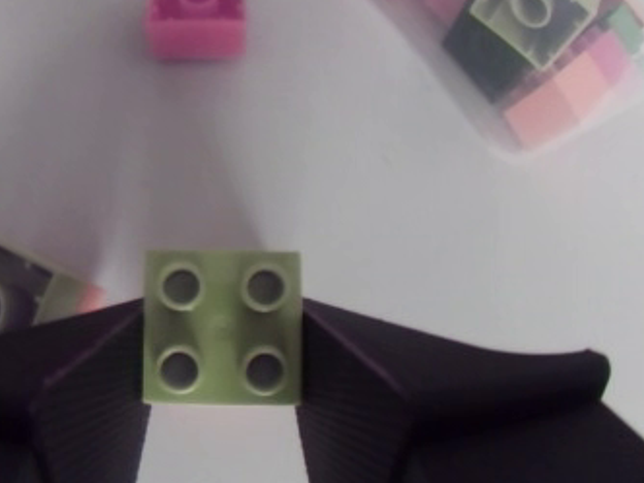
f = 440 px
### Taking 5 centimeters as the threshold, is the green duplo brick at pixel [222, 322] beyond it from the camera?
yes

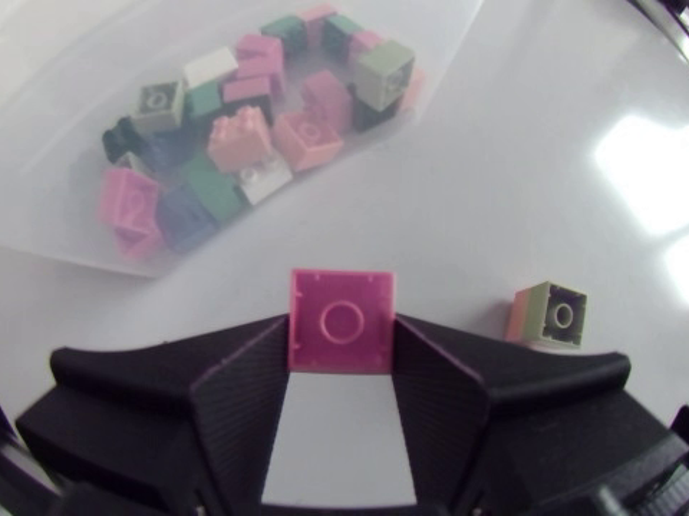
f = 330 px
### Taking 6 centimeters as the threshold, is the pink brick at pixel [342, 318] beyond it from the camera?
yes

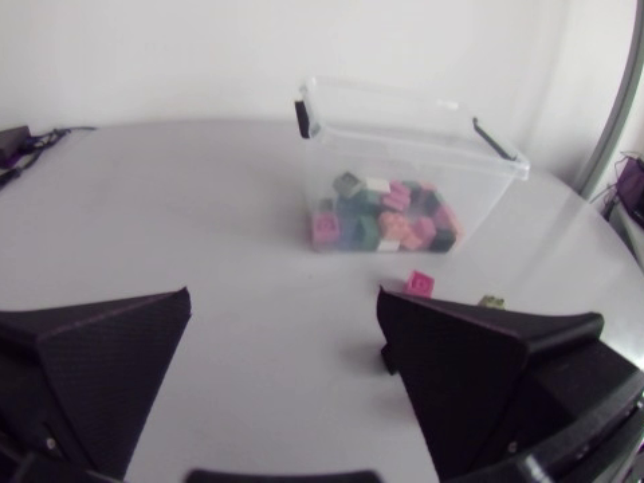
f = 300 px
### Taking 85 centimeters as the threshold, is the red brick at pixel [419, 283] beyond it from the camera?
no

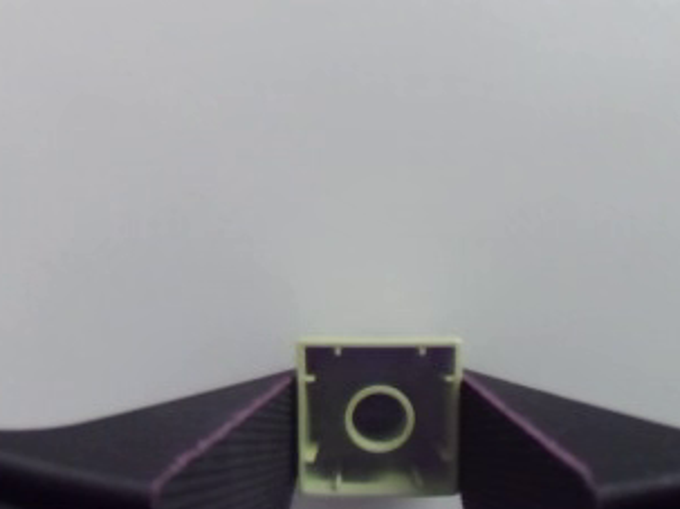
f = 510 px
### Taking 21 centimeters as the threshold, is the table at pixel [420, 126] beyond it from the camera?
no

